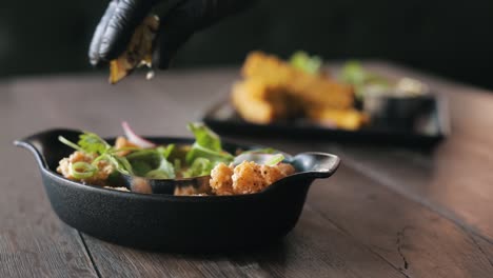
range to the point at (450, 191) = 85.5 cm.
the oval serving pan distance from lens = 64.9 cm.
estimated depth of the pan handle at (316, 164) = 71.7 cm.
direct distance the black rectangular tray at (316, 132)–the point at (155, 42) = 29.2 cm.
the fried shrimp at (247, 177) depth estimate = 66.4 cm.
